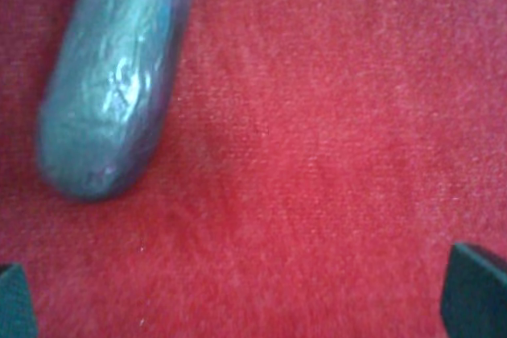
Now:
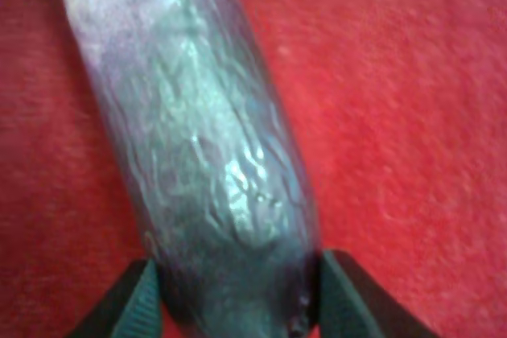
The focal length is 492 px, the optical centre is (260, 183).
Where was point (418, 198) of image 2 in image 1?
[337, 73]
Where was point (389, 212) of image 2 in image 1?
[317, 83]
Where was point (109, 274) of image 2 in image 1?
hidden
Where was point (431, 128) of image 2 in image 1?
[346, 21]
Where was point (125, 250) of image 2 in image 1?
hidden
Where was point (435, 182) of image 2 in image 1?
[350, 61]
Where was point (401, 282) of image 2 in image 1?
[327, 136]
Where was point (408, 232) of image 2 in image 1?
[331, 99]
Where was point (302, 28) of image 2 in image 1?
out of view
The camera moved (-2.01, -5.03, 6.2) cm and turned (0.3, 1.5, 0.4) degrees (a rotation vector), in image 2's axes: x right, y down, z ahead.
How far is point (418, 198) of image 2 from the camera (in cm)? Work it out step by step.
In image 1: (337, 73)
Lens distortion: small
Without the rotation = (337, 73) rotated by (-0.3, -1.5, -0.4) degrees = (323, 76)
Disparity in y = 76 − 198 = -122 px
Pixels from centre = 76 − 183 = -107 px
Depth = (focal length × move down − pixels from centre × move ahead) / disparity = (492 × (-5.03) − (-107) × 6.2) / (-122) = (-2474.76 − (-663.4)) / (-122) = -1811.36 / (-122) = 14.8 cm
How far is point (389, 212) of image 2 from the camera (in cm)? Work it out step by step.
In image 1: (317, 83)
Lens distortion: small
Without the rotation = (317, 83) rotated by (-0.3, -1.5, -0.4) degrees = (303, 86)
Disparity in y = 86 − 212 = -126 px
Pixels from centre = 86 − 183 = -97 px
Depth = (focal length × move down − pixels from centre × move ahead) / disparity = (492 × (-5.03) − (-97) × 6.2) / (-126) = (-2474.76 − (-601.4)) / (-126) = -1873.36 / (-126) = 14.9 cm
